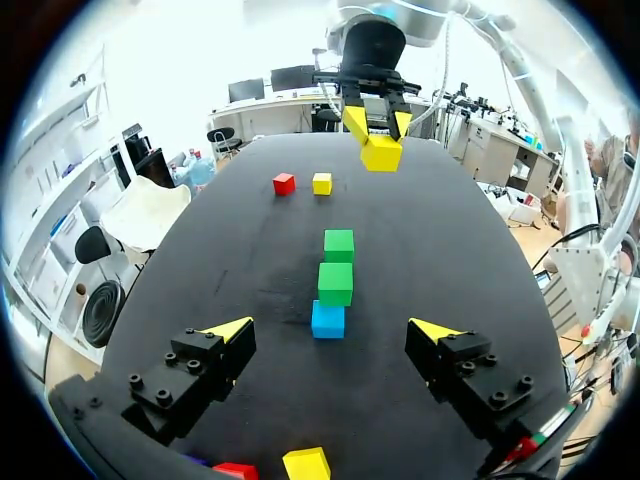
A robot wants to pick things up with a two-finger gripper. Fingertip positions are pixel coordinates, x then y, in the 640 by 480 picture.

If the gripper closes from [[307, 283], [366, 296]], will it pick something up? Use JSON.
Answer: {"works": true}

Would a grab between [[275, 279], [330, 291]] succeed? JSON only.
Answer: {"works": false, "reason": "finger_hits_object"}

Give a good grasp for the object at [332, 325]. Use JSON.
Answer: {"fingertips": [[303, 303], [362, 304]]}

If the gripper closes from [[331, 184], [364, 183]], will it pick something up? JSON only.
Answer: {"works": false, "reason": "finger_hits_object"}

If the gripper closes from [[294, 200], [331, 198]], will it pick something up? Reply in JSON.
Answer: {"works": false, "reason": "misses"}

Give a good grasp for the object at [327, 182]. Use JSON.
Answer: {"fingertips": [[308, 184], [338, 193]]}

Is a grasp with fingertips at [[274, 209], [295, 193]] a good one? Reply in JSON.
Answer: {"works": false, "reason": "misses"}

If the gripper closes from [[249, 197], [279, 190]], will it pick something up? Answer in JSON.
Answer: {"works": false, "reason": "finger_hits_object"}

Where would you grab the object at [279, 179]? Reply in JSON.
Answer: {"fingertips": [[270, 191], [300, 185]]}

